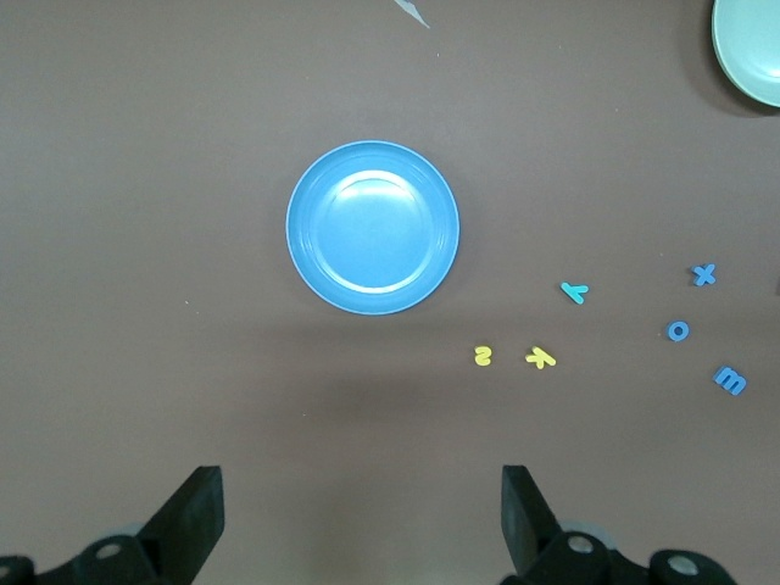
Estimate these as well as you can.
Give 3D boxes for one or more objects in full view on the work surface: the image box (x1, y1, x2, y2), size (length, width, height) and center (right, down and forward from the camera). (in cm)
1. blue plate: [286, 141, 459, 316], [19.4, 19.2, 2.2], [-1.9, -7.3, 55.4] cm

